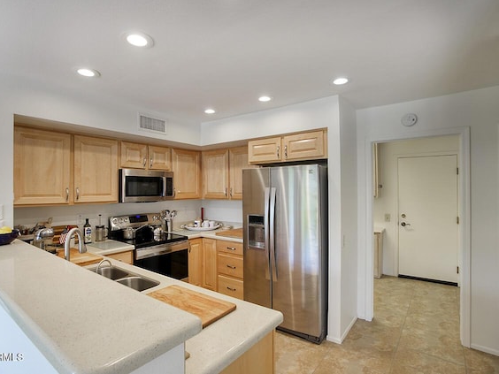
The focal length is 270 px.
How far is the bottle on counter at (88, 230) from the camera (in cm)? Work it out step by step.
Edge pixels: (87, 218), (87, 243)
Real span: about 28.3 cm
Apparent span = 243 - 218 = 25 px
Depth = focal length * real span / apparent span = 270 * 28.3 / 25 = 305.6 cm
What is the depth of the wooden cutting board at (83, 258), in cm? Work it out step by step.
Edge pixels: (57, 251), (100, 261)
Real span: about 37.1 cm
Apparent span = sqrt((100 - 57)^2 + (261 - 251)^2) = 44 px
Depth = focal length * real span / apparent span = 270 * 37.1 / 44 = 227.7 cm
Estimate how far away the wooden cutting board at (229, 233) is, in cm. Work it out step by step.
Edge pixels: (215, 233), (242, 233)
Real span: about 35.7 cm
Apparent span = 242 - 215 = 27 px
Depth = focal length * real span / apparent span = 270 * 35.7 / 27 = 357.0 cm
